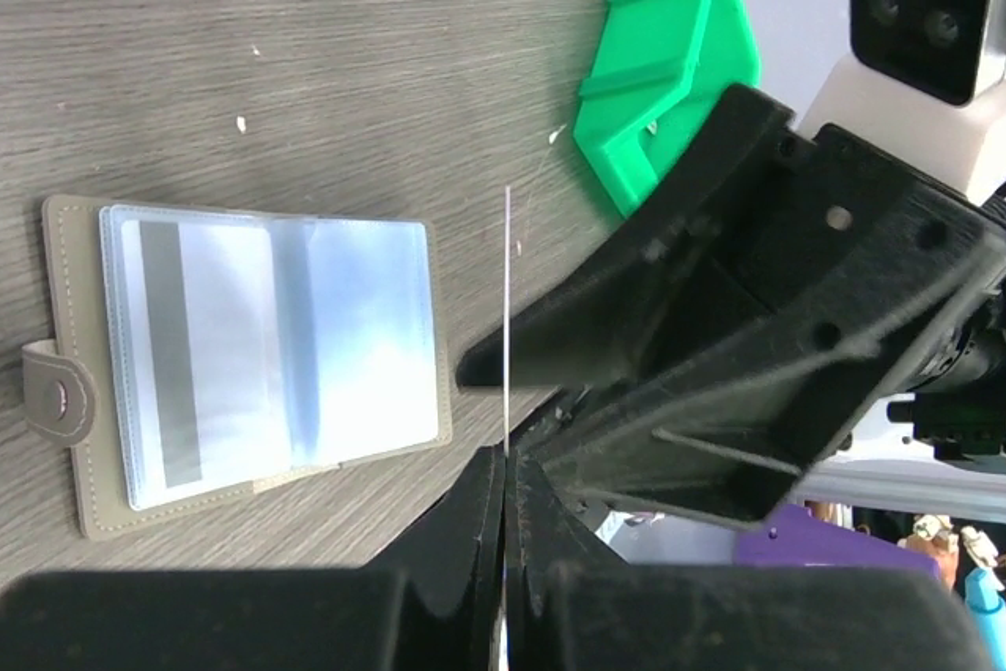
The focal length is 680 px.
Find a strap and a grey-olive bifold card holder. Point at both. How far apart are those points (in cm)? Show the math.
Strap: pixel (55, 385), depth ≈ 17.0 cm
Grey-olive bifold card holder: pixel (236, 370), depth ≈ 23.8 cm
Difference across the image ≈ 1.9 cm
Depth difference = 23.8 − 17.0 = 6.8 cm
Distance = √(difference across the image² + depth difference²) = √(1.9² + 6.8²) = 7.1 cm
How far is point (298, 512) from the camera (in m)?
0.28
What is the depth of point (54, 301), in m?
0.20
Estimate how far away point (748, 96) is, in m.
0.19
